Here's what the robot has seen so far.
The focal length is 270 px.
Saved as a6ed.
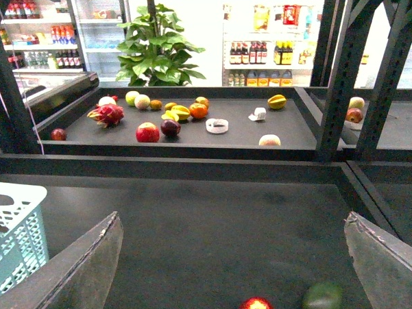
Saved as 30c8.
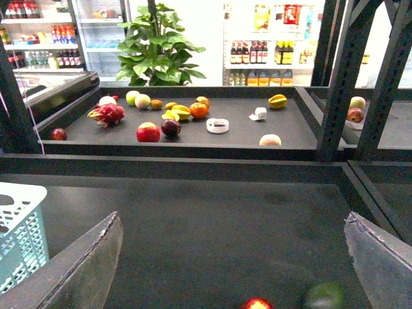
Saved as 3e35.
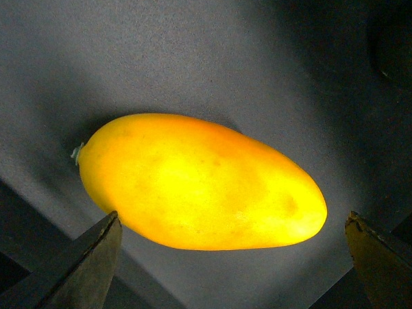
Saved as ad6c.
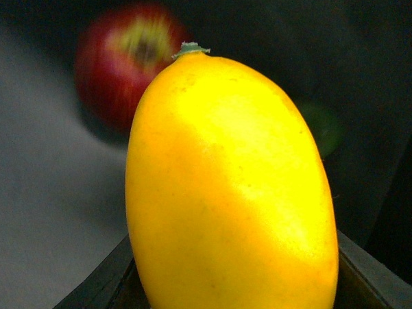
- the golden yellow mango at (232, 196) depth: 6.0 centimeters
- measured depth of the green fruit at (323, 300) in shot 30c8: 47.1 centimeters
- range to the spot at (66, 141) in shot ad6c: 20.0 centimeters
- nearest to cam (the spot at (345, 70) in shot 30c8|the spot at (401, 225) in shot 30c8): the spot at (401, 225) in shot 30c8
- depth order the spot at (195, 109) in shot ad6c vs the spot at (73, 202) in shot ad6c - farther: the spot at (73, 202) in shot ad6c
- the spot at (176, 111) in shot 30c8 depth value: 127.9 centimeters
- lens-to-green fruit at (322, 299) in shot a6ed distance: 47.4 centimeters
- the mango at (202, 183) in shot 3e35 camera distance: 10.2 centimeters
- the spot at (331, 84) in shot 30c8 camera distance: 75.6 centimeters
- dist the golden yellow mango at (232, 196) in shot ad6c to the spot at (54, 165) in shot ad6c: 17.9 centimeters
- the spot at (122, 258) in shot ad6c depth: 6.9 centimeters
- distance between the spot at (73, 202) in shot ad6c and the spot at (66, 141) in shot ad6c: 4.5 centimeters
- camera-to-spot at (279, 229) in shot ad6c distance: 6.0 centimeters
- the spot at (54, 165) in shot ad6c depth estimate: 19.6 centimeters
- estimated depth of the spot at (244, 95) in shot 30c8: 155.2 centimeters
